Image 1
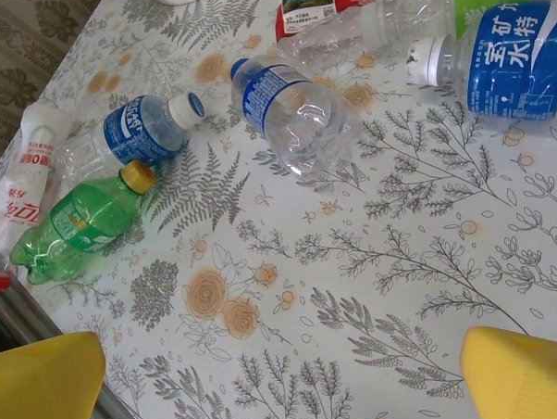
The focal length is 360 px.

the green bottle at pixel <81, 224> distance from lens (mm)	325
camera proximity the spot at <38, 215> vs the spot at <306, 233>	spot at <306, 233>
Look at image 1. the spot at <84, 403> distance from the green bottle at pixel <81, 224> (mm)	276
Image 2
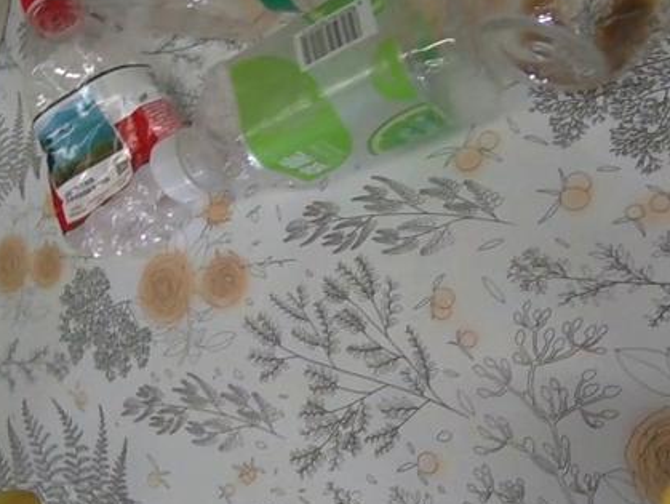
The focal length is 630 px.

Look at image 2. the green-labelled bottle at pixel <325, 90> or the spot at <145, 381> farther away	spot at <145, 381>
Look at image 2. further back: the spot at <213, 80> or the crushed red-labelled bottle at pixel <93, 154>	crushed red-labelled bottle at pixel <93, 154>
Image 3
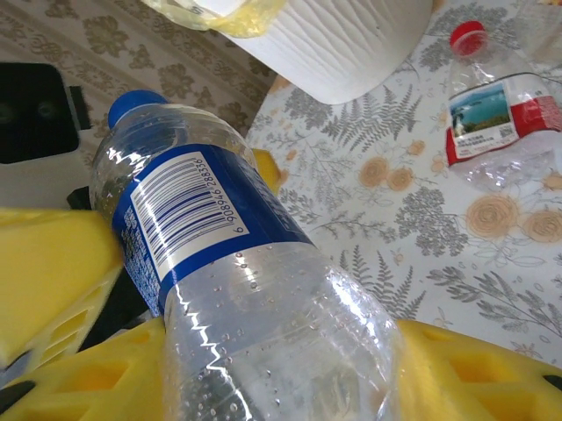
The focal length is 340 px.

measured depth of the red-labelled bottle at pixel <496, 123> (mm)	292
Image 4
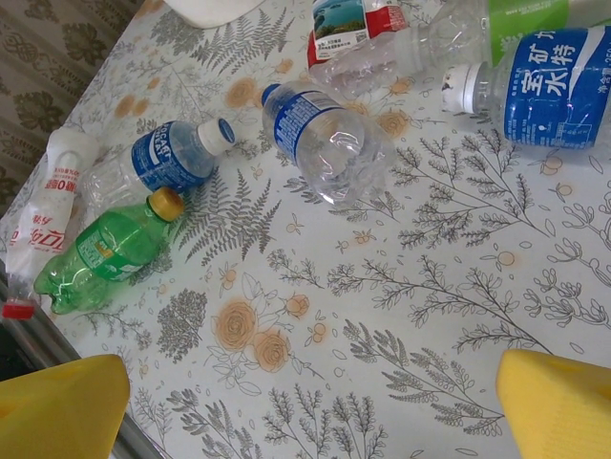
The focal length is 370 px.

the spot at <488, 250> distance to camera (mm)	233
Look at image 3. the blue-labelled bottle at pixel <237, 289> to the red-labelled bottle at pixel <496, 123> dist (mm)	306
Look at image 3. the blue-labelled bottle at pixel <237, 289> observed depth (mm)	72
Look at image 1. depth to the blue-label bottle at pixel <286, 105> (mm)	246
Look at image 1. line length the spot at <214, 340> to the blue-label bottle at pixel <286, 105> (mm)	184
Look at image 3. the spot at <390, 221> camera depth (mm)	371
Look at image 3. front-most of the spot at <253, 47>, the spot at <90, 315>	spot at <90, 315>
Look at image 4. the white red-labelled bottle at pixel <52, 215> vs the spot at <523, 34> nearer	spot at <523, 34>
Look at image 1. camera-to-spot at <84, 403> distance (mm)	85
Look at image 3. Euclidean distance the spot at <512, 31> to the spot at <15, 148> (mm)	433
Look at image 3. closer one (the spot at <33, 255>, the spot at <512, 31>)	spot at <33, 255>
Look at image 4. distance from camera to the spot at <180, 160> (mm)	333
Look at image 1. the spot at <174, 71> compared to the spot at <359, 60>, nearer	spot at <359, 60>
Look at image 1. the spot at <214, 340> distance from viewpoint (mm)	280
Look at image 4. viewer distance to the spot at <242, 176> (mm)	359
